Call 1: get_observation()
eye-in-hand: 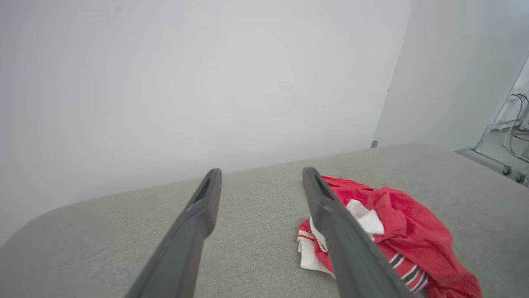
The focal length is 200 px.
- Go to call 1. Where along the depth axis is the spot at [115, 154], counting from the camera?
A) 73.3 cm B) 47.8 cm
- B
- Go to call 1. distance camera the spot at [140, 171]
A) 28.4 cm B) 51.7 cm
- B
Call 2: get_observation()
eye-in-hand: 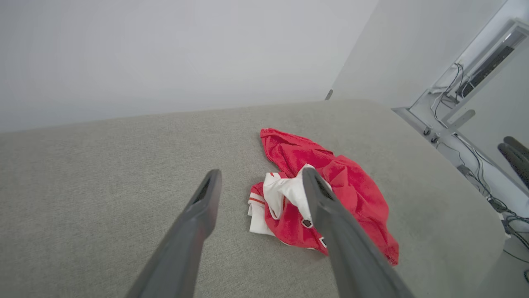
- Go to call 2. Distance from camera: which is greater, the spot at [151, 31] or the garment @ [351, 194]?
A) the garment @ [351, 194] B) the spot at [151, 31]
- B
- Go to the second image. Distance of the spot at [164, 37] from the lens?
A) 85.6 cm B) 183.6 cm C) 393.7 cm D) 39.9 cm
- D
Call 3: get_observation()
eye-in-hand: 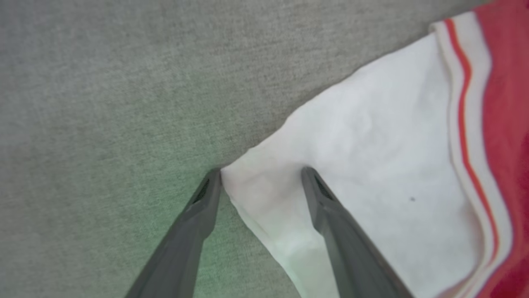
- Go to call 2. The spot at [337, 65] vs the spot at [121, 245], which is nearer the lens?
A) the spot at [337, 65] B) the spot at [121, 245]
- B
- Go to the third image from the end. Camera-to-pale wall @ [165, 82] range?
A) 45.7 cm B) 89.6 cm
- A
